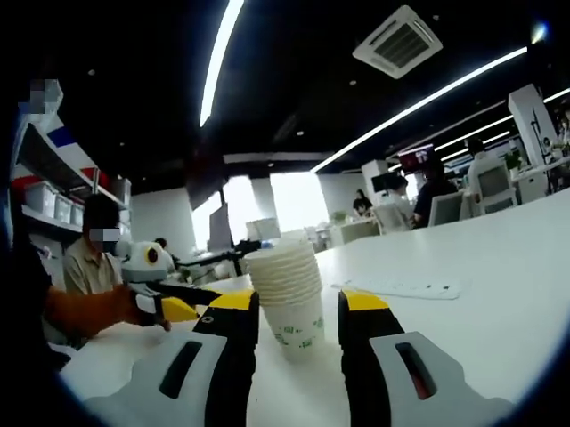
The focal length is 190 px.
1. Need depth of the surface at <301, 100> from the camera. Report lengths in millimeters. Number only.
2732
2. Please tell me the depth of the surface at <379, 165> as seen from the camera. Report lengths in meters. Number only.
6.518
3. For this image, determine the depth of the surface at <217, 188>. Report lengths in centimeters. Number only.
85.1
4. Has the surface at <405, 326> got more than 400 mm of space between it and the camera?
no
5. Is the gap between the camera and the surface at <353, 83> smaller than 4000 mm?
yes
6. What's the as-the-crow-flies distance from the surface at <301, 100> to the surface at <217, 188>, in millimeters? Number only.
2537
